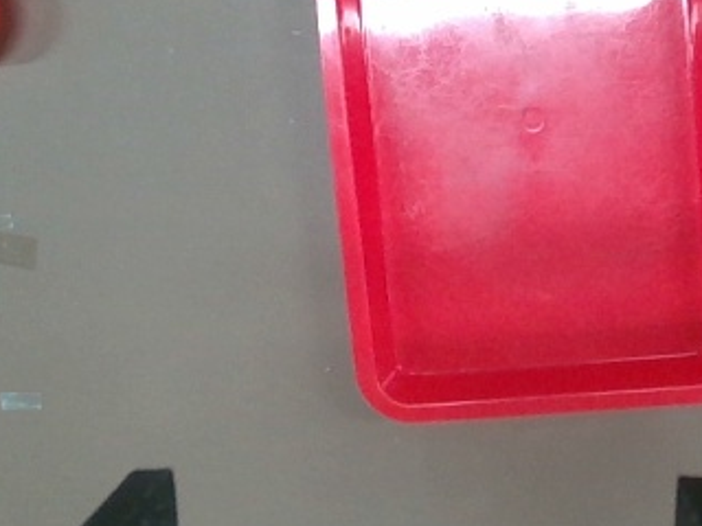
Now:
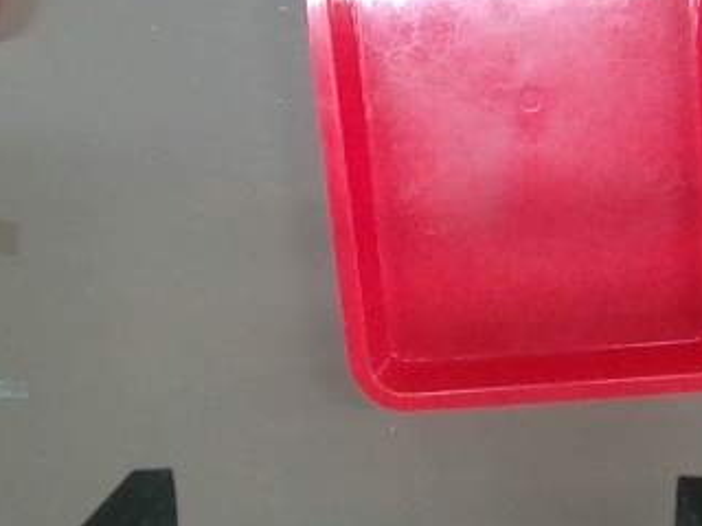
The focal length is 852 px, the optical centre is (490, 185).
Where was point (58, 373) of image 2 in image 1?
[72, 385]
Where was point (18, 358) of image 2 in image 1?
[34, 370]
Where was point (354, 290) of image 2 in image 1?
[362, 303]
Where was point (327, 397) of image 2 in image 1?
[335, 409]
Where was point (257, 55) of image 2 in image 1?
[270, 77]
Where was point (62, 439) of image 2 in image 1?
[75, 450]
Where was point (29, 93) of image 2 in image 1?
[51, 112]
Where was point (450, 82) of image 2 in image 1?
[456, 103]
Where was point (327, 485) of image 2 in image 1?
[334, 496]
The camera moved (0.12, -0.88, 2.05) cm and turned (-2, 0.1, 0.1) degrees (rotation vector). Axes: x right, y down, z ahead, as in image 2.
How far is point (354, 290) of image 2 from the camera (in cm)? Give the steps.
In image 1: (362, 303)
Lens distortion: small
Corrected for the turn = (362, 303) rotated by (2, -0.1, -0.1) degrees = (361, 273)
Shift in y = 273 - 290 = -17 px
Pixels from centre = 273 - 185 = 88 px
Depth = (focal length · move down - pixels from centre · move ahead) / shift = (852 · (-0.88) - 88 · 2.05) / (-17) = (-749.76 - 180.4) / (-17) = -930.16 / (-17) = 54.7 cm
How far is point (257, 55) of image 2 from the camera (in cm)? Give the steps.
In image 1: (270, 77)
Lens distortion: small
Corrected for the turn = (270, 77) rotated by (2, -0.1, -0.1) degrees = (267, 47)
Shift in x = 267 - 257 = 10 px
Pixels from centre = 267 - 490 = -223 px
Depth = (focal length · move right - pixels from centre · move ahead) / shift = (852 · 0.12 - (-223) · 2.05) / 10 = (102.24 - (-457.15)) / 10 = 559.39 / 10 = 55.9 cm
